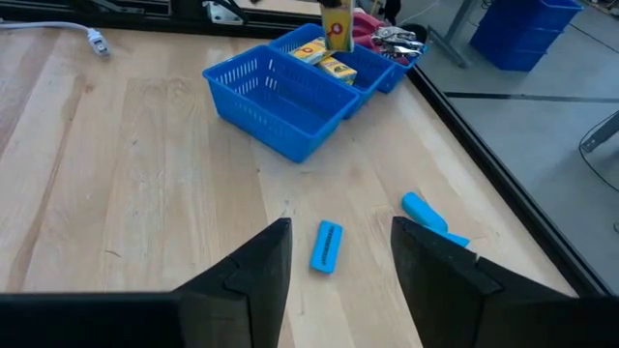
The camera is 10 inches above the table.
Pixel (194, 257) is 0 inches above the table.
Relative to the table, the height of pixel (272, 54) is 2 inches.
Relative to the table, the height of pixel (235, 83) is 1 inch.
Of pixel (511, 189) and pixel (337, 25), pixel (511, 189) is lower.
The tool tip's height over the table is 7 inches.
